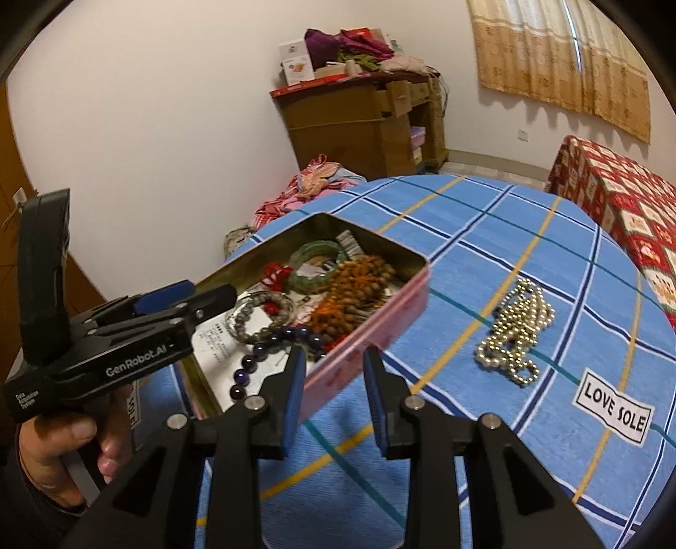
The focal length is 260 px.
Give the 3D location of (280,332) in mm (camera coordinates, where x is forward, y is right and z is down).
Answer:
(205, -40, 36)

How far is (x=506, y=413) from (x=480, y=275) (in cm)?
13.6

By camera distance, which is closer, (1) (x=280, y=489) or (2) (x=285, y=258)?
(1) (x=280, y=489)

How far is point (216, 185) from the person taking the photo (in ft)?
3.469

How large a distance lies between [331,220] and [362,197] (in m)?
0.119

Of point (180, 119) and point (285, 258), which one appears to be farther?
point (180, 119)

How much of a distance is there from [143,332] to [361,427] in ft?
0.470

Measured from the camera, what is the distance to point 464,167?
5.719 ft

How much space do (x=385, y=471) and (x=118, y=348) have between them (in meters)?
0.161

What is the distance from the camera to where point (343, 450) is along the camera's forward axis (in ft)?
0.476

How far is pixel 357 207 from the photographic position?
34.5cm

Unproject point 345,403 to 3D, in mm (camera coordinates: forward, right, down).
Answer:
(171, 11, 81)

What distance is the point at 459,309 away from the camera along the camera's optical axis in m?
0.203

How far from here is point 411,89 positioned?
3.547ft

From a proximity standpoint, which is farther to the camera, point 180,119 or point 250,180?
point 250,180

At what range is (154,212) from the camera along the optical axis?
0.870 m

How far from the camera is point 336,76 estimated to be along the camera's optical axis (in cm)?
90.1

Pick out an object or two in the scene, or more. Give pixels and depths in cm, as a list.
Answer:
- pink tin [372,325]: 16.4 cm
- blue checked tablecloth [486,228]: 26.2 cm
